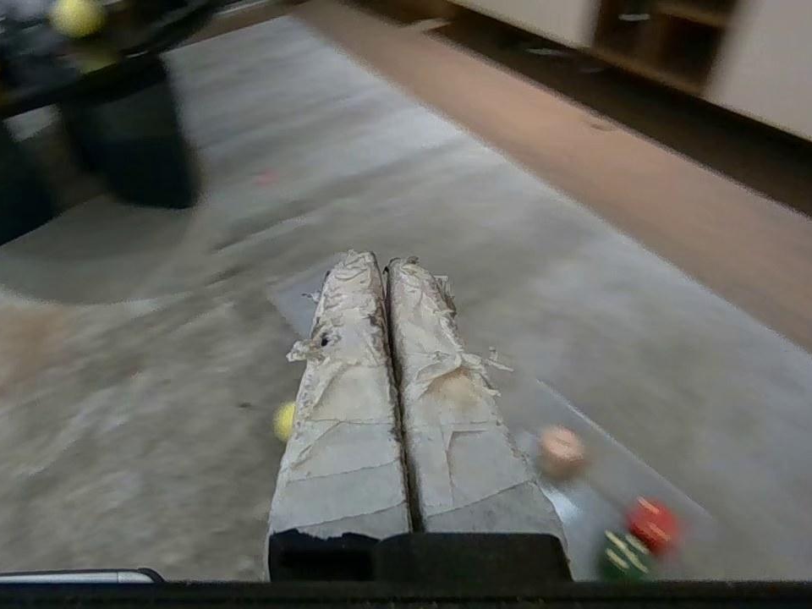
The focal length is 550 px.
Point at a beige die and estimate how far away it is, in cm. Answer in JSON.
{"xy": [562, 452], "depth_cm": 70.7}
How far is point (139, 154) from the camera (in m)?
1.19
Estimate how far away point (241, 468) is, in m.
0.81
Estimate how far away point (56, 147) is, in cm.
157.8
